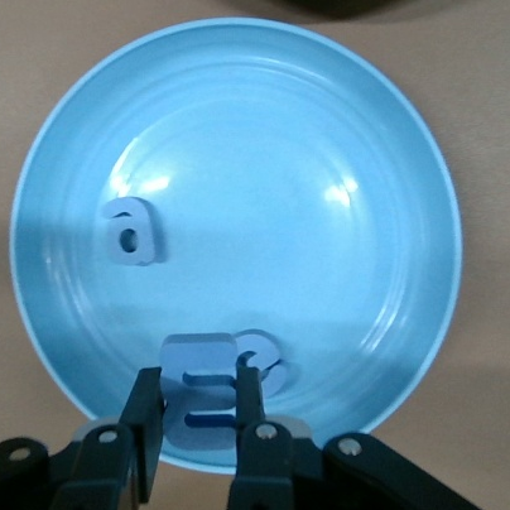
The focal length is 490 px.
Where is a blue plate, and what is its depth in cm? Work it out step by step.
Position in the image: (379, 162)
Endpoints: (17, 305), (449, 174)
Span in pixels = √((449 - 17)² + (305 - 174)²) = 451 px
Physical span ≈ 20.1 cm
Distance from the camera = focal length · physical span / span in pixels = 490 · 20.1 / 451 = 21.8 cm
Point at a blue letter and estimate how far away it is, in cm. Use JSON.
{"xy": [198, 386], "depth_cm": 14.9}
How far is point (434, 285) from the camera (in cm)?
20.9
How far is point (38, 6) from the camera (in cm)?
25.2
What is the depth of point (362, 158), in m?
0.223
